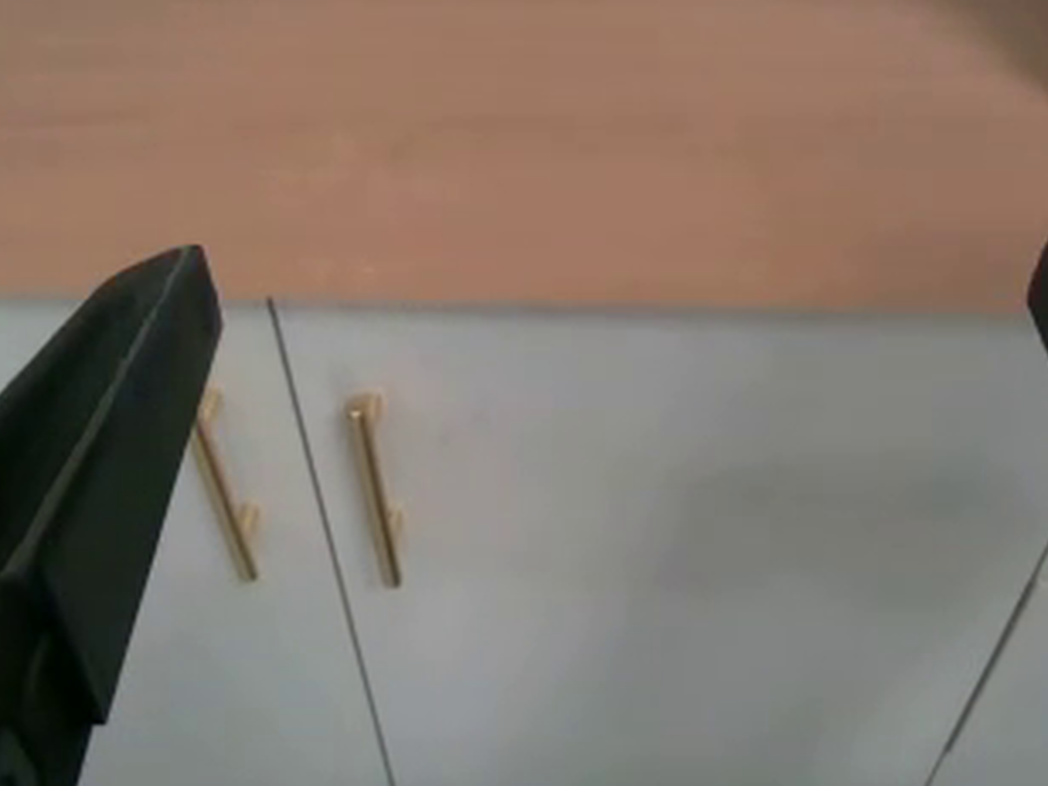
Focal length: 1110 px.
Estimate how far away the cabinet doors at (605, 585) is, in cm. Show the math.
Actual size ≈ 39.3 cm
Edges: (348, 582), (1022, 591)
Size in pixels = √((1022 − 348)² + (591 − 582)²) = 674 px
Depth = focal length × actual size / size in pixels = 1110 × 39.3 / 674 = 64.7 cm
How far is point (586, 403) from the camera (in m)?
0.519
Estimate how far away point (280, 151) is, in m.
0.522
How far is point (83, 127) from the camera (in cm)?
53.7
